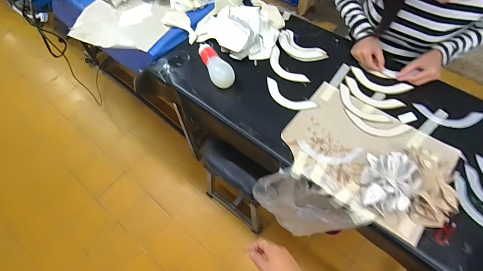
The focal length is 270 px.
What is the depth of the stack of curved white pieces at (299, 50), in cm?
89.4
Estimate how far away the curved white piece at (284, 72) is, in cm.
86.3
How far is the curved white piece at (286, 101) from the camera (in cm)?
80.8
